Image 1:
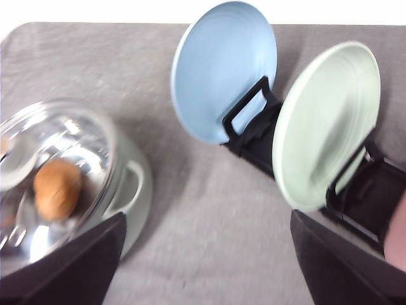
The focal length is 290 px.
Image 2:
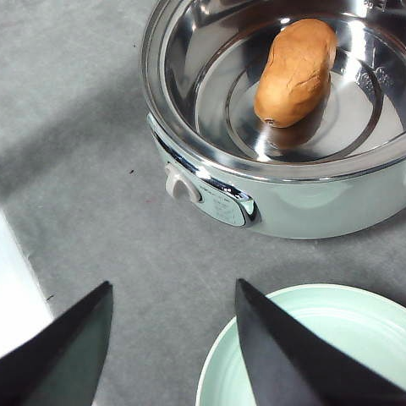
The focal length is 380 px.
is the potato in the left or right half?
Right

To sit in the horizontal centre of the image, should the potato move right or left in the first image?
Right

